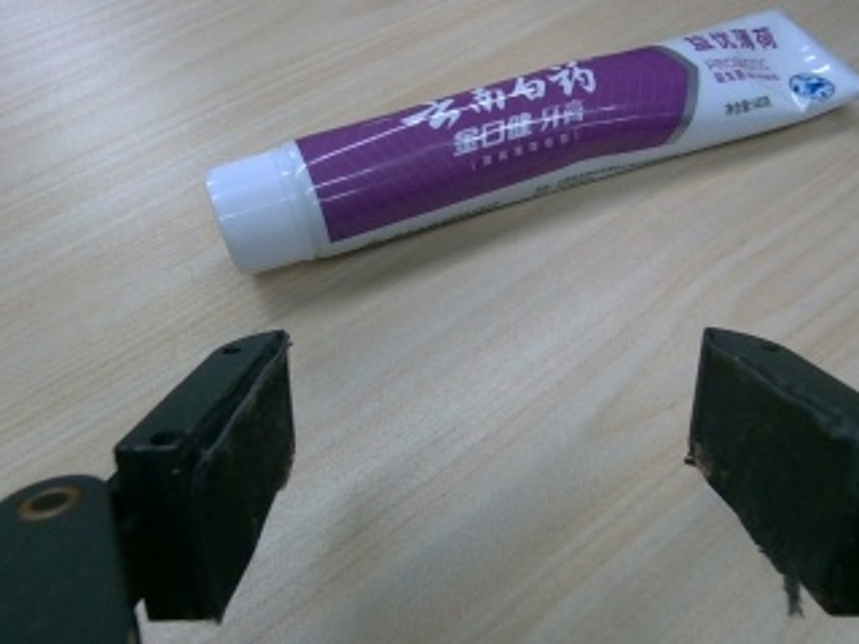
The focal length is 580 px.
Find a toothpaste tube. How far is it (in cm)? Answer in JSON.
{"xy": [546, 130], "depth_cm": 14.9}
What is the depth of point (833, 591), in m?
0.07
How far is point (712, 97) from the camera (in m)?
0.16
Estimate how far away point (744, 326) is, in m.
0.15
